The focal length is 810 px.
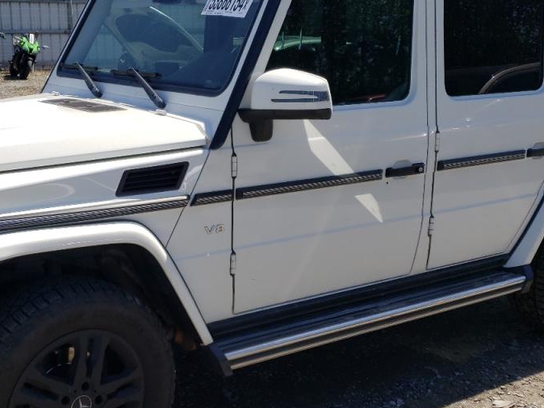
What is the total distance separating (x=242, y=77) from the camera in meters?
3.34

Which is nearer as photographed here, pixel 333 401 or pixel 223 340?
pixel 223 340

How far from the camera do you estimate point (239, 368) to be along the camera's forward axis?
3.43 meters

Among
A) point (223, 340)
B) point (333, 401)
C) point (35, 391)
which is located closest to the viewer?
point (35, 391)

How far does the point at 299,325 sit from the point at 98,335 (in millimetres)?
1019

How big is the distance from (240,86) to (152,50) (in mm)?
746

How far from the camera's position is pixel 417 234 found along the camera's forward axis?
410 centimetres

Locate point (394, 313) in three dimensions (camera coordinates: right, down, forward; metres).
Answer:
(0.59, 0.53, 3.96)

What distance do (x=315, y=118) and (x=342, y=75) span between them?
55 cm

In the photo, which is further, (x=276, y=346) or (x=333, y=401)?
(x=333, y=401)

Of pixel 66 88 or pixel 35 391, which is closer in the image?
pixel 35 391

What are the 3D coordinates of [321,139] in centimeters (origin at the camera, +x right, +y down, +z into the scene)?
(22, -28, 362)

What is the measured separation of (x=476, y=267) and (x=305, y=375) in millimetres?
1104

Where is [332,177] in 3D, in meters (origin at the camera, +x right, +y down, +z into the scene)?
(0.27, -0.12, 3.67)

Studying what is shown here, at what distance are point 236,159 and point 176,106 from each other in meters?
0.41

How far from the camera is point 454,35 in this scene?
13.4ft

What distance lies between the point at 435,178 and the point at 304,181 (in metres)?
0.82

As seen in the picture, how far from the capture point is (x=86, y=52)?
4.36m

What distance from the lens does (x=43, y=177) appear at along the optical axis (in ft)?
9.64

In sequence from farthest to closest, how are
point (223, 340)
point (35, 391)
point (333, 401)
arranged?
point (333, 401), point (223, 340), point (35, 391)

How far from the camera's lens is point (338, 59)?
3.72 meters

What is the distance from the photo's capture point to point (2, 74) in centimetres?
2047

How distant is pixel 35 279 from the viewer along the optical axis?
3.09 m
